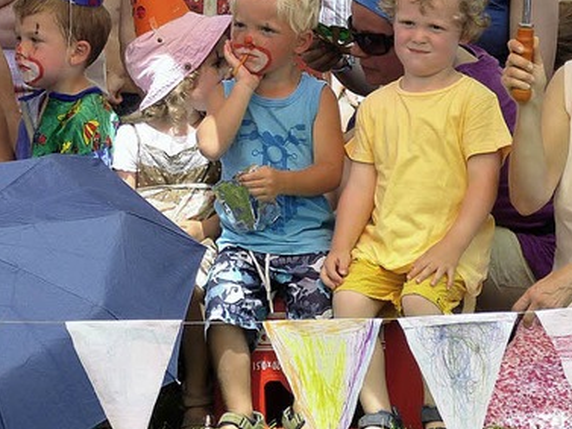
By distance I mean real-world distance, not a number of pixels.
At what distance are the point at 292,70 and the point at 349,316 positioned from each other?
58.9 inches

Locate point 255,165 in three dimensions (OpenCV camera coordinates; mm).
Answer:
(-111, -178, 13961)

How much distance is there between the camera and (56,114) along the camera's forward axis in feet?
49.2

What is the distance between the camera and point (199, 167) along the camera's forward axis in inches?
573

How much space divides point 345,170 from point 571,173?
96 cm

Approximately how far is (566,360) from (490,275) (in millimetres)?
2526

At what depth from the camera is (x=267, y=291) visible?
13625 mm

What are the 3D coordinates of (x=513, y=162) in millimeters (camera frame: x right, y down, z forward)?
(786, -178, 13201)

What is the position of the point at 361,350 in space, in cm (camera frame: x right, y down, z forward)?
(22, 40, 1125)

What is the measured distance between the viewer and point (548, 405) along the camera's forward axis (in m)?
12.9

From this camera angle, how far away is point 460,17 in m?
13.6

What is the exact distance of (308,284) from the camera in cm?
1365

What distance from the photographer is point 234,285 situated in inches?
533

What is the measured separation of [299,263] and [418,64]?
2.77ft

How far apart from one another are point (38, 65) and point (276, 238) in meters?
1.57

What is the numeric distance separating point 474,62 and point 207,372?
5.46 feet

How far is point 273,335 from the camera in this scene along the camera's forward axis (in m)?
11.3

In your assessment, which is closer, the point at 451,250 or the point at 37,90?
the point at 451,250

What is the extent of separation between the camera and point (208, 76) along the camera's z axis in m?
14.4
